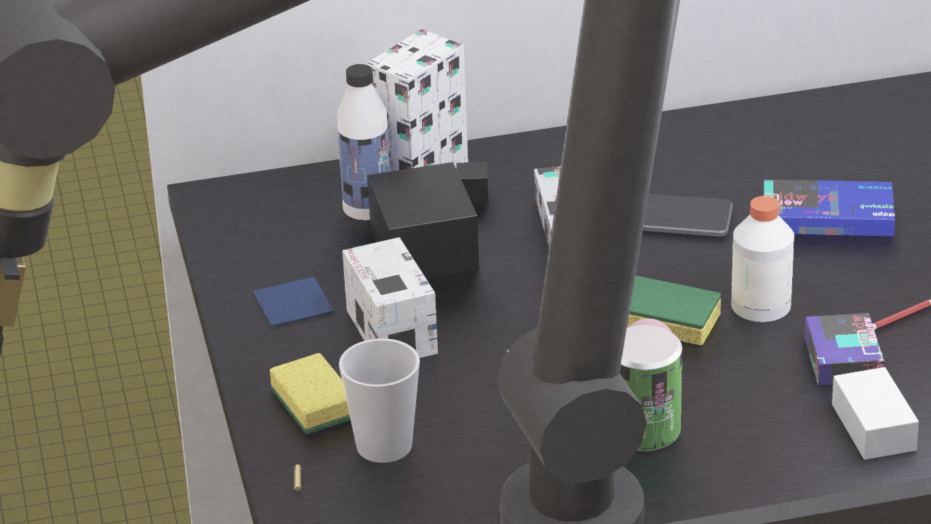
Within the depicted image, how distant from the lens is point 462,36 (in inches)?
128.66

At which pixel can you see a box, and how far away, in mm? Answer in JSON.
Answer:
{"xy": [875, 413], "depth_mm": 2744}

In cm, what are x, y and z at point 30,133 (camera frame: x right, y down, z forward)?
(-34.4, -10.1, 216.1)

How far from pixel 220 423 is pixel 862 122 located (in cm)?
90.1

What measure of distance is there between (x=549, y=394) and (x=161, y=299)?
2211 millimetres

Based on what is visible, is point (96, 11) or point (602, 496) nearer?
point (96, 11)

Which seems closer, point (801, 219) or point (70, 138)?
point (70, 138)

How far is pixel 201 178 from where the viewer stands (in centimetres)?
329.3

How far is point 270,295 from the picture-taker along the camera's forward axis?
301.1 centimetres

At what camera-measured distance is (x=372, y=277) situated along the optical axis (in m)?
2.896

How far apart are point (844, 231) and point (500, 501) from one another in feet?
2.067

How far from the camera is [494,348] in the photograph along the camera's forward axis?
2919mm

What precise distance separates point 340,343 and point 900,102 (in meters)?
0.812

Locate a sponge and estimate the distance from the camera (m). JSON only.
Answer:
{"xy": [676, 308], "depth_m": 2.923}

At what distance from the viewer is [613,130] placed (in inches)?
94.31

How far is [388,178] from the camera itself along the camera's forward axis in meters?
3.069

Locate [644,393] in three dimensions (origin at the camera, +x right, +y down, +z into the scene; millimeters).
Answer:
(177, 130, 2719)

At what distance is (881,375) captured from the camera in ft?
9.175

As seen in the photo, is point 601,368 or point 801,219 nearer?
point 601,368
